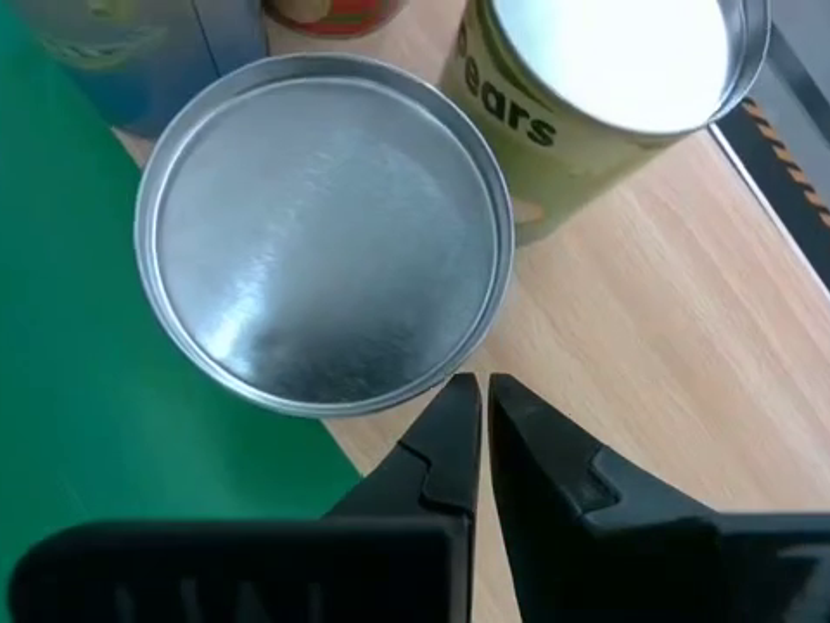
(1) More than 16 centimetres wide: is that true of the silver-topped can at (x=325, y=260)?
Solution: No.
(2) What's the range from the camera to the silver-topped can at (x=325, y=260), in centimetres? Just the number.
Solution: 11.3
